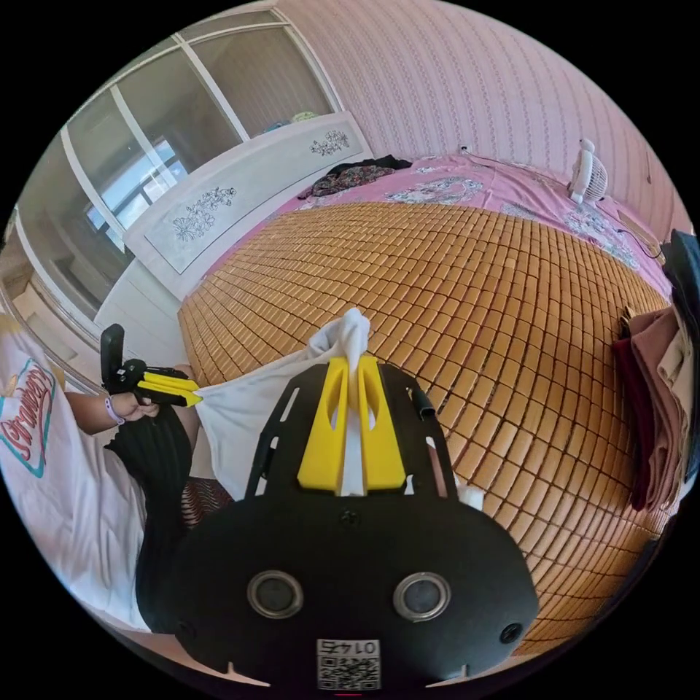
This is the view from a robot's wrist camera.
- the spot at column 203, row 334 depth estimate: 50.1 centimetres.
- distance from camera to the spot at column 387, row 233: 43.7 centimetres.
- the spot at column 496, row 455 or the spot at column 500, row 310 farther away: The spot at column 500, row 310.
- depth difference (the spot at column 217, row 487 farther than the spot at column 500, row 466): 21.3 centimetres.
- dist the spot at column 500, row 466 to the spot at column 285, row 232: 91.0 centimetres.
